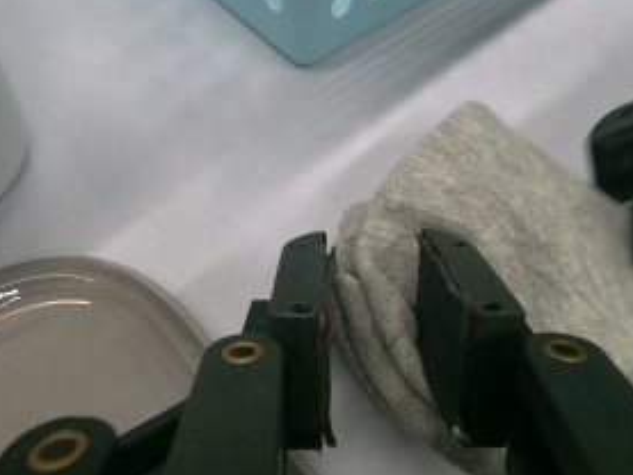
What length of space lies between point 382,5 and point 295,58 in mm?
34

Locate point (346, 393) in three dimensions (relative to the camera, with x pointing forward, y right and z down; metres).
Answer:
(0.105, 0.006, 0.033)

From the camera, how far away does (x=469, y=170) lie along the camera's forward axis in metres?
0.124

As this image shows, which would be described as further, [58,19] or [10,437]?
[58,19]

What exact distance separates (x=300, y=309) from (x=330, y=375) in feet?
0.073

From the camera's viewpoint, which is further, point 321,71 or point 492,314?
point 321,71

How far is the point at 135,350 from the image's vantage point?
11.1cm

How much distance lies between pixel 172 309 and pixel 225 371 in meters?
0.054

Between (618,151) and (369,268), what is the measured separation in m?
0.073

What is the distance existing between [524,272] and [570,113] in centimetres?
8.4

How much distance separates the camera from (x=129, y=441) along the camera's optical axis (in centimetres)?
6.3

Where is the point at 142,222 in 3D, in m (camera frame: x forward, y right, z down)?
(0.130, -0.045, -0.004)

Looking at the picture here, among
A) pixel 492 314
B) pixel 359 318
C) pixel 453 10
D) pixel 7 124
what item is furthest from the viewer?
pixel 453 10

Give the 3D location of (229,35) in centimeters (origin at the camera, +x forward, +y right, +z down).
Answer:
(16.7, -2.9, -6.7)

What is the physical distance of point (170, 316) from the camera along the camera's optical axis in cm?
11.5

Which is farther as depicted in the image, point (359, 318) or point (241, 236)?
point (241, 236)

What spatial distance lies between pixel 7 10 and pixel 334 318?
0.504ft

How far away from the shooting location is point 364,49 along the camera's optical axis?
16.8 centimetres

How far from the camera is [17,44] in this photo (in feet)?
0.517

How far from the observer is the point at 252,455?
5.3 centimetres

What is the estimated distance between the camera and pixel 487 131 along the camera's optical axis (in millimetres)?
131

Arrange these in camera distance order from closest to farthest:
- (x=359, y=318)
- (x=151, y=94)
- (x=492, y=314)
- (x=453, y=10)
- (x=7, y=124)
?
(x=492, y=314) < (x=359, y=318) < (x=7, y=124) < (x=151, y=94) < (x=453, y=10)

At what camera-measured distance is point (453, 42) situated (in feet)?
0.570
